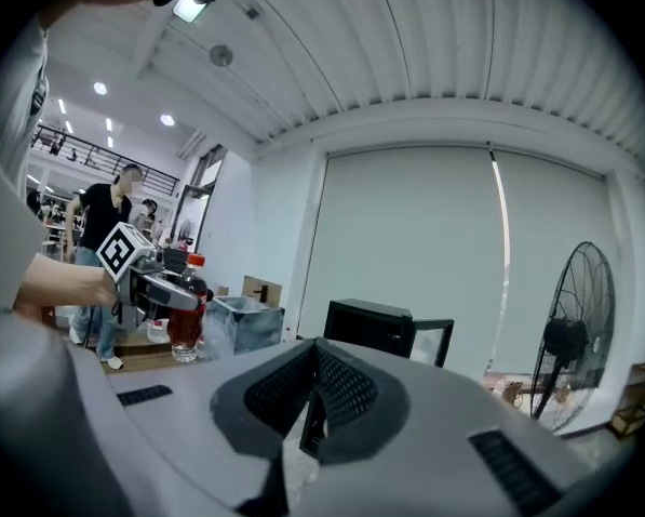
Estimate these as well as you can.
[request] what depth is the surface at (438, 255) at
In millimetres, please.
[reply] The surface at (438, 255) lies at roughly 1077 millimetres from the camera.
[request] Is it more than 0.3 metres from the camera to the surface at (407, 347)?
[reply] yes
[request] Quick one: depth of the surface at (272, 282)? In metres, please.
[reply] In this image, the depth of the surface at (272, 282) is roughly 1.496 metres.
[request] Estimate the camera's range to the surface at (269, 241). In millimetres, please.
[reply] In camera coordinates, the surface at (269, 241) has a depth of 1602 millimetres.
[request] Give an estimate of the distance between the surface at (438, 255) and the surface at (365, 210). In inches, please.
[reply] As the crow flies, the surface at (438, 255) to the surface at (365, 210) is 27.7 inches.
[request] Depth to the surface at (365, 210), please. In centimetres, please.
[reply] From the viewpoint of this photo, the surface at (365, 210) is 139.1 centimetres away.
